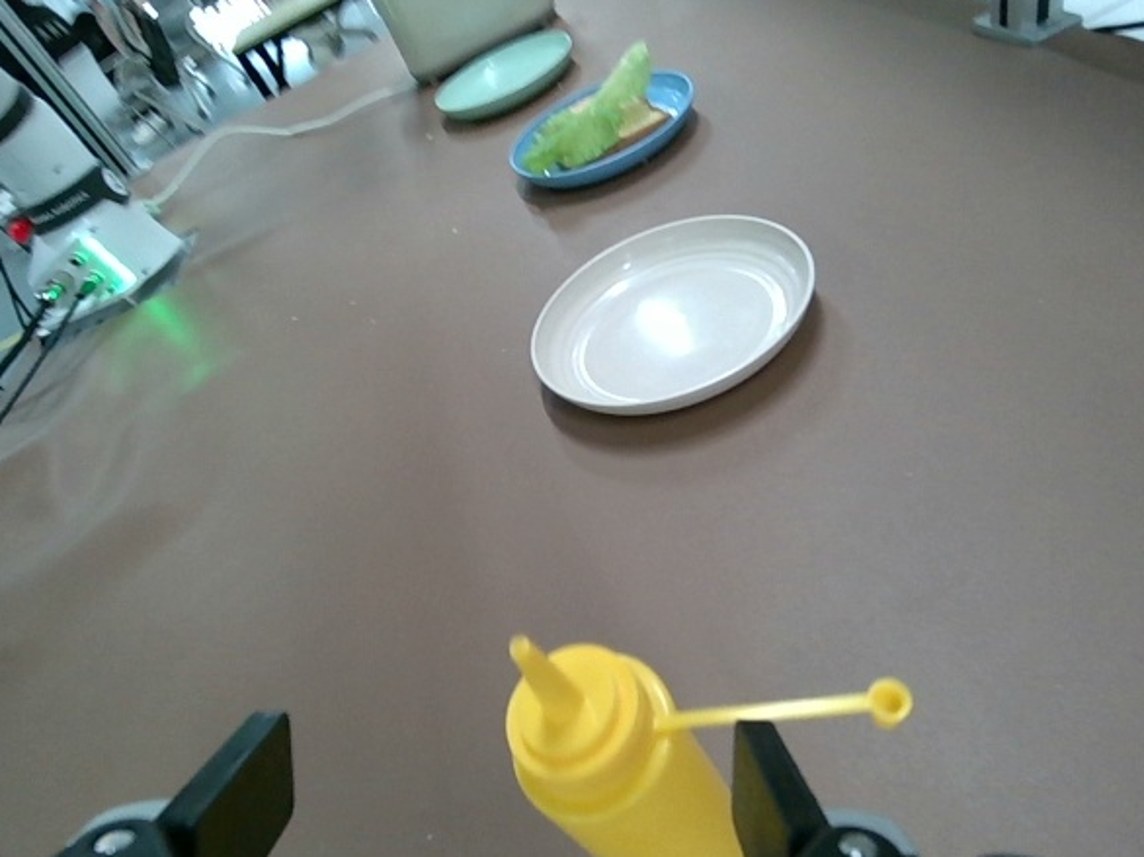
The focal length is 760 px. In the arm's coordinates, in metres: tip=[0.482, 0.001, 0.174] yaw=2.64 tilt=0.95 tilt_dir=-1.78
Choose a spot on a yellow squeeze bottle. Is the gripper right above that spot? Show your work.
Yellow squeeze bottle: at (635, 793)
Going straight down, the gripper lands at: (577, 789)
Offset right in the picture ≈ 0.012 m
Offset up in the picture ≈ 0.000 m
Picture right, in the arm's axes = (cos(yaw), sin(yaw)) = (cos(2.64), sin(2.64)) = (-0.877, 0.481)
Picture up, in the arm's axes = (-sin(yaw), cos(yaw)) = (-0.481, -0.877)
Move = offset right * picture right + offset up * picture up = 0.012 * (-0.877, 0.481) + 0.000 * (-0.481, -0.877) = (-0.011, 0.006) m
New position = tip + move = (0.482, 0.001) + (-0.011, 0.006) = (0.471, 0.007) m
Distance to move = sqrt((-0.011)^2 + 0.006^2) = 0.013 m
Lined up (within 0.02 m)? 0.013 < 0.02, so yes
